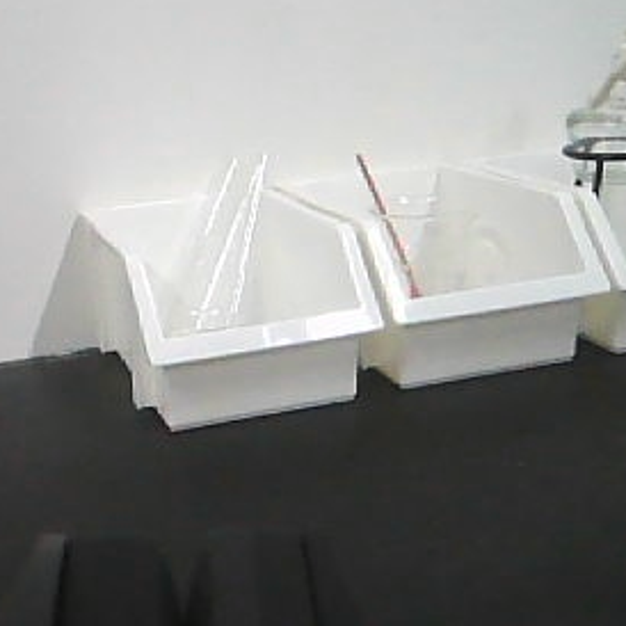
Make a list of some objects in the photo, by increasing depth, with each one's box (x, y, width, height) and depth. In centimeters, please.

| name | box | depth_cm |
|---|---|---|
| white plastic bin | [85, 192, 297, 238] | 77.2 |
| white plastic bin | [290, 167, 318, 221] | 81.9 |
| clear glass tube | [167, 155, 100, 181] | 86.4 |

